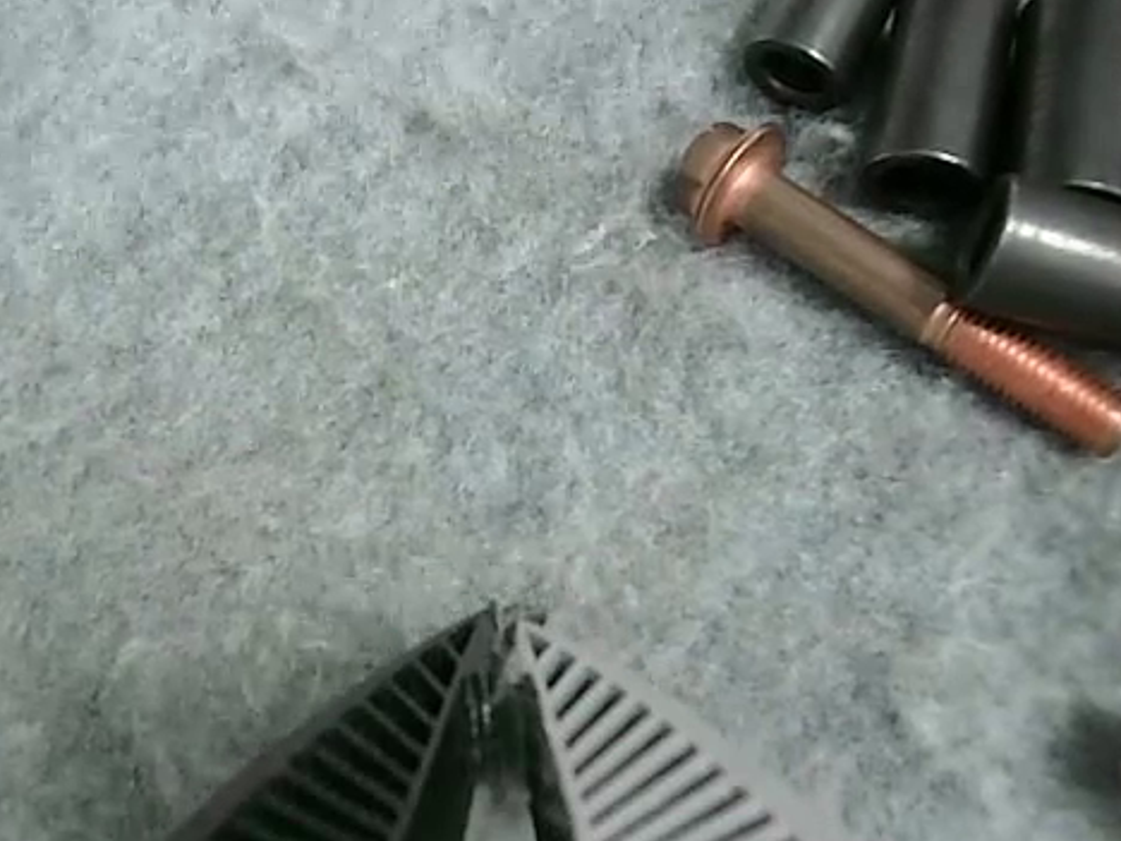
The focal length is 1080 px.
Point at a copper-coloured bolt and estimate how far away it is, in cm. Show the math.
Location: (736, 185)
Edge pixels: (693, 147), (1078, 444)
Span in the image = √((1078 - 693)² + (444 - 147)²) = 486 px
Actual span ≈ 7.0 cm
Distance from the camera = focal length · actual span / span in the image = 1080 · 7.0 / 486 = 15.6 cm
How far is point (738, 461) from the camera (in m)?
0.161
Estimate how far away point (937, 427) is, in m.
0.153
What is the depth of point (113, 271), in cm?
21.1
